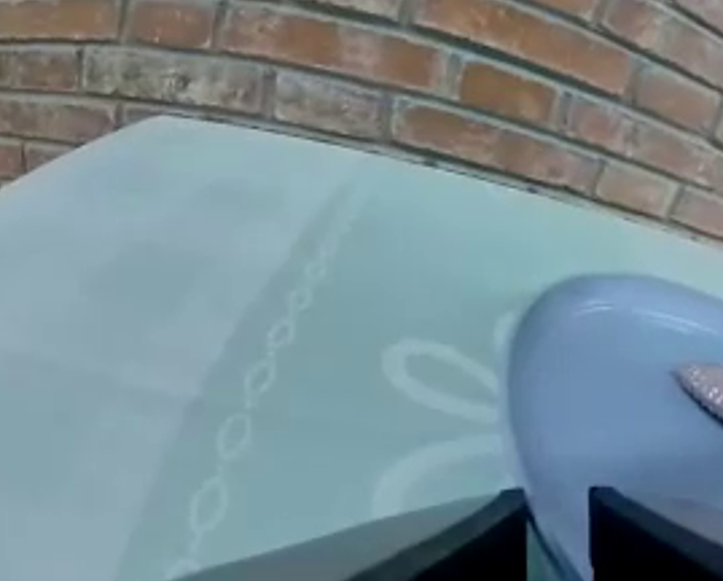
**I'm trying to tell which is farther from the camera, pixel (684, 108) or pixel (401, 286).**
pixel (684, 108)

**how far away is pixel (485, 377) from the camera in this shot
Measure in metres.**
0.174 m

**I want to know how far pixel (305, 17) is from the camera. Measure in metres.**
0.377 m

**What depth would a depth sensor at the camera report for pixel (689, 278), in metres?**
0.289 m

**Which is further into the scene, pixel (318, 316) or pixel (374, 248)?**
pixel (374, 248)

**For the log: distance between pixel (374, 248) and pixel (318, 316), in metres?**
0.076 m

